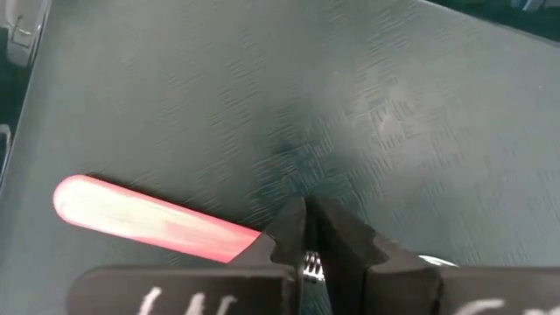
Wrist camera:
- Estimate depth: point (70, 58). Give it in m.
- 0.108 m
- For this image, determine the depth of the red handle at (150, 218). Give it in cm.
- 10.6 cm
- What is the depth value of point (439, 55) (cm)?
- 10.2 cm
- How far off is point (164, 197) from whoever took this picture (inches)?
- 4.4 in
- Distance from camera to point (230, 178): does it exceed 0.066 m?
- Yes
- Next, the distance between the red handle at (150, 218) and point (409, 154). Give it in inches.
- 3.9 in
